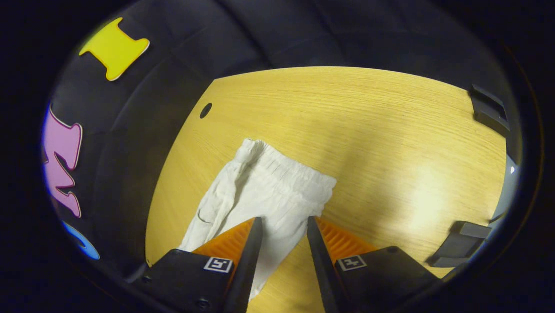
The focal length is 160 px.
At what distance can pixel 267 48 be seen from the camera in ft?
1.538

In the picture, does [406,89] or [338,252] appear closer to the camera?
[338,252]

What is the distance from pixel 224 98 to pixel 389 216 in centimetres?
42.7

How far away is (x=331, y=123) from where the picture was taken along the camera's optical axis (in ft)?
0.610

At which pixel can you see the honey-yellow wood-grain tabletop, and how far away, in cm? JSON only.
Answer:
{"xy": [360, 111], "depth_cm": 16.8}

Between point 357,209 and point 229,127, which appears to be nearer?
point 357,209

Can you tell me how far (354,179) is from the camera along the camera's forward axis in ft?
0.484

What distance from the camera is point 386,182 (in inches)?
5.07

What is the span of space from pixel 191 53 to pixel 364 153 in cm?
56.3

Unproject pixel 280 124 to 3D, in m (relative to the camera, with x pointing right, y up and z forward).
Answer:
(0.005, 0.054, 0.231)

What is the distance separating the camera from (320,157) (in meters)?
0.178

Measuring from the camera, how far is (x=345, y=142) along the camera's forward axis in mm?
167

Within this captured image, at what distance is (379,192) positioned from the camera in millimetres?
130

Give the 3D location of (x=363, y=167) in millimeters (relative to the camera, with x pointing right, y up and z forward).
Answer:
(88, -14, 147)

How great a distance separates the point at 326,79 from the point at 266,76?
0.152 metres

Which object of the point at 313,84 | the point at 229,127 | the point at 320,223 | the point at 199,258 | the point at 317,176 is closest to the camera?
the point at 199,258

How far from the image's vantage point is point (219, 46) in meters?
0.398

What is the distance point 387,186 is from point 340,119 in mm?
105
